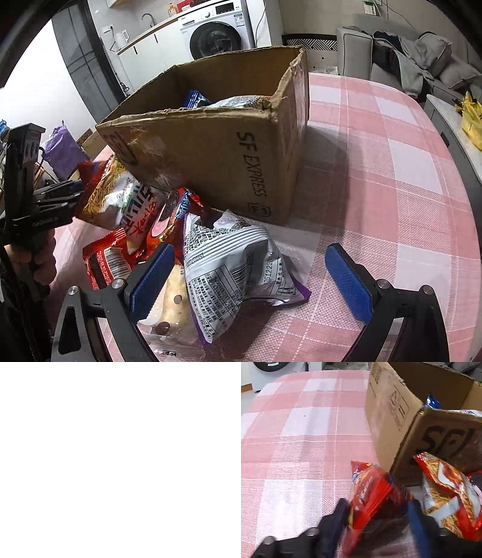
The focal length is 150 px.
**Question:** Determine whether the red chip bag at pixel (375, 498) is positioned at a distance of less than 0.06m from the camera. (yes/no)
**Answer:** No.

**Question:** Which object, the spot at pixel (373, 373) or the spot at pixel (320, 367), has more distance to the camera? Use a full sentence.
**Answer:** From the camera's viewpoint, the farther of the spot at pixel (373, 373) and the spot at pixel (320, 367) is the spot at pixel (320, 367).

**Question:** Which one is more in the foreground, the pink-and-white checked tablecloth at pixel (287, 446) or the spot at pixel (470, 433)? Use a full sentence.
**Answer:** Checking the pink-and-white checked tablecloth at pixel (287, 446) against the spot at pixel (470, 433), the one with less depth is the spot at pixel (470, 433).

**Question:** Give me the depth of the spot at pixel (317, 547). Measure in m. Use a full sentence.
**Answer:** Relative to the camera, the spot at pixel (317, 547) sits at a depth of 0.068m.

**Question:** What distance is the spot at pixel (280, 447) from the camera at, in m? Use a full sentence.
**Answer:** The depth of the spot at pixel (280, 447) is 0.234m.

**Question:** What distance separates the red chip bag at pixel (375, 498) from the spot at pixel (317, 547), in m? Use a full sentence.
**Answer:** Going straight from the red chip bag at pixel (375, 498) to the spot at pixel (317, 547) covers 0.050m.

